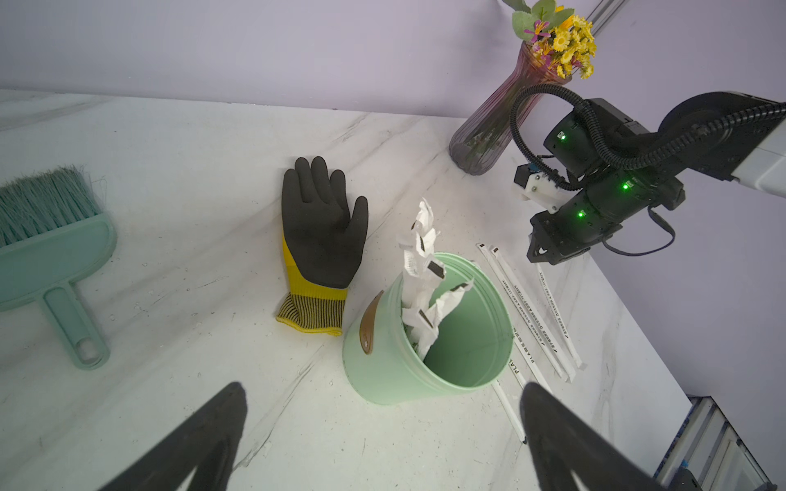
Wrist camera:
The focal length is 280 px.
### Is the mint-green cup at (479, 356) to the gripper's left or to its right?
right

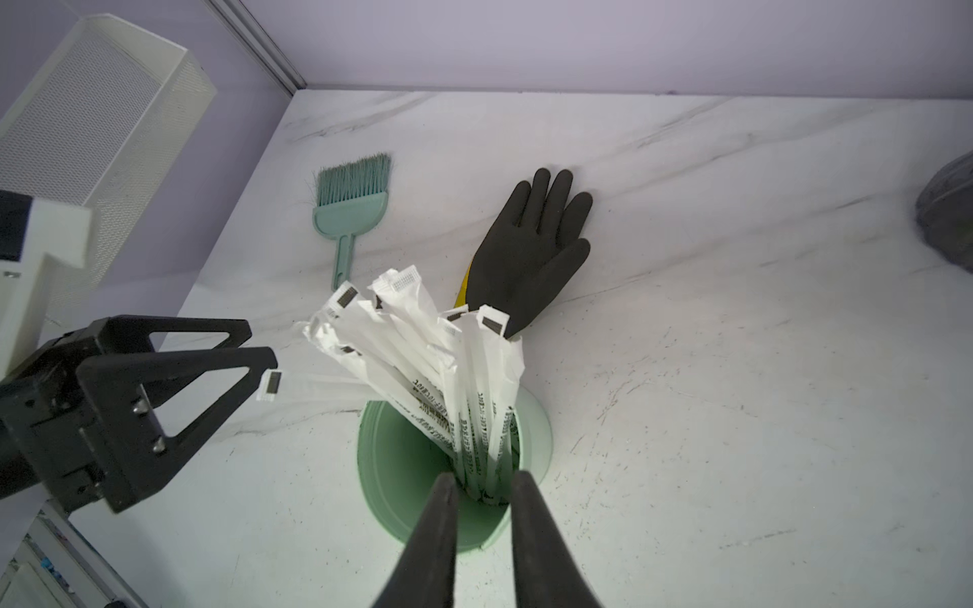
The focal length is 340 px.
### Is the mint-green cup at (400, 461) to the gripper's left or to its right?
left

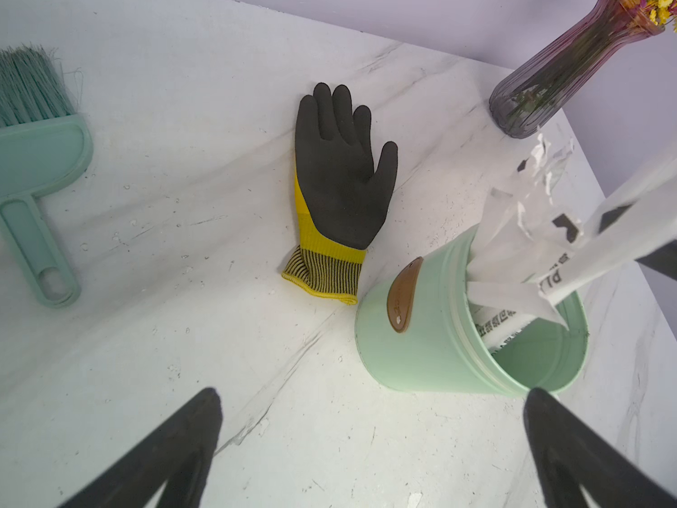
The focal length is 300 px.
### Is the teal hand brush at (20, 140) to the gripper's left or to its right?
left

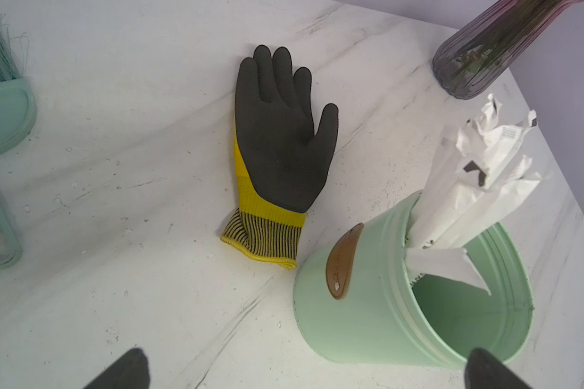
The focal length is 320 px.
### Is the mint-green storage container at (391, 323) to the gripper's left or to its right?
right

